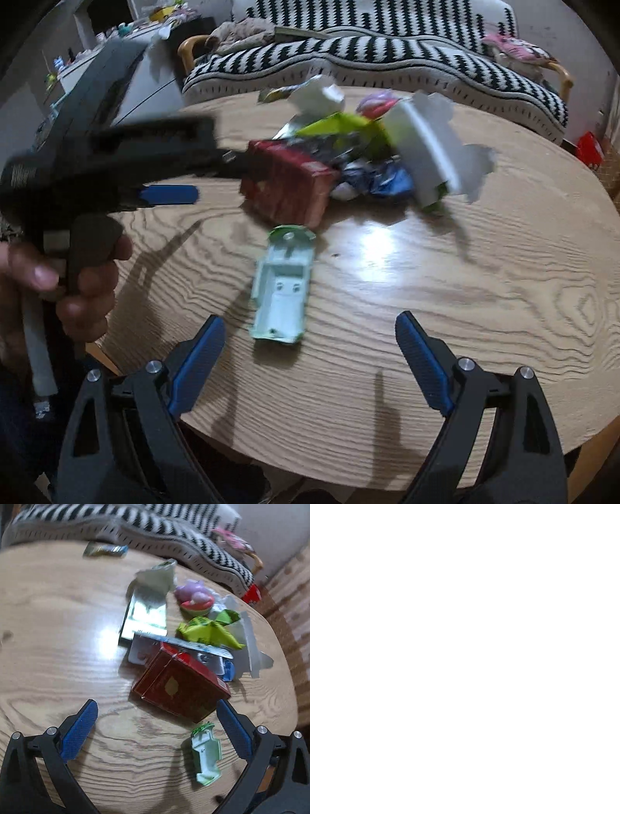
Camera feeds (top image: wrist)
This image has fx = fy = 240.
**Question:** How long is the pale green tray at pixel (x=283, y=287) physically?
A) 2.9 inches B) 6.1 inches
**Answer:** A

**Question:** is the pale green tray at pixel (x=283, y=287) thinner than 2 inches across
A) No B) Yes
**Answer:** B

